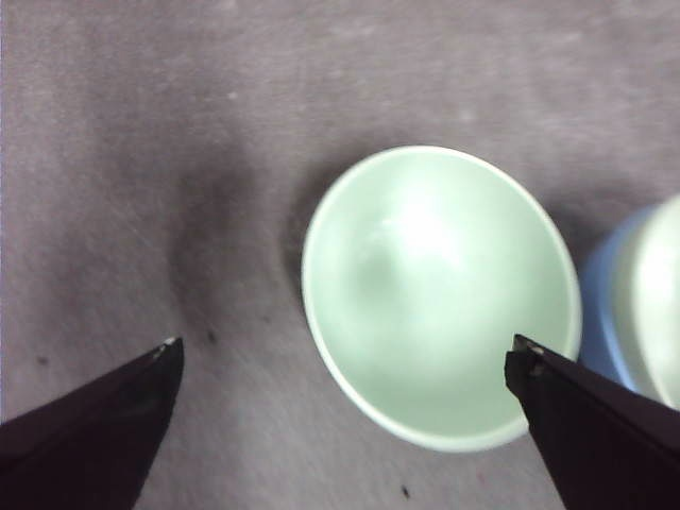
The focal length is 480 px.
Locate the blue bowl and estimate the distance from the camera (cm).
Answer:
(600, 320), 24.7 cm

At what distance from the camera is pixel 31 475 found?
0.076 metres

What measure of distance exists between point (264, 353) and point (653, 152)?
12.51 inches

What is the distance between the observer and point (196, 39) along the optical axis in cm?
28.5

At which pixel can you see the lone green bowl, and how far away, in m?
(441, 299), 0.279 m

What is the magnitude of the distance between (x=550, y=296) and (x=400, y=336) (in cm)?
8.2

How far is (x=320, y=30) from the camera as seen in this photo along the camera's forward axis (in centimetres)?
31.0

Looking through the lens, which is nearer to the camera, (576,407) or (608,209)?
(576,407)

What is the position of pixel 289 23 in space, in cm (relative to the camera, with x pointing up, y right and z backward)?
(14.6, -3.7, -30.5)

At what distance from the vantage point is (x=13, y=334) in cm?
22.3

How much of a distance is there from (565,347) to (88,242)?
0.240 meters

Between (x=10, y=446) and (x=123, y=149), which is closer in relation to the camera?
(x=10, y=446)

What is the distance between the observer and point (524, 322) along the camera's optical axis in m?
0.256

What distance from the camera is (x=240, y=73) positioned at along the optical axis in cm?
28.7

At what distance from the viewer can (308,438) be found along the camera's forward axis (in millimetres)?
245

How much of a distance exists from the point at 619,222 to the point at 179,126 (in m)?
0.291

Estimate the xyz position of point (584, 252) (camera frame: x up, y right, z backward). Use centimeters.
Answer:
(0.2, 15.6, -31.9)

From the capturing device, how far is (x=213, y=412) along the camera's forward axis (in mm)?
236
